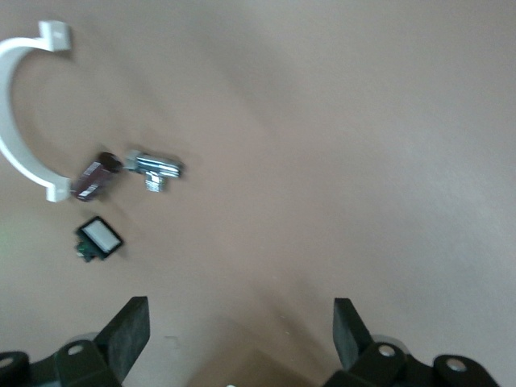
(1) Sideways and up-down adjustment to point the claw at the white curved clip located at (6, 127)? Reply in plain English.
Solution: Aligning the claw with the white curved clip located at (6, 127) in the gripper frame takes 29.0 cm left and 12.6 cm up.
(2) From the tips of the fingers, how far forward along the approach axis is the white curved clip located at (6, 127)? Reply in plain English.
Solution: In the pointing direction, the distance still to close between the jaws and the white curved clip located at (6, 127) is 21.4 cm.
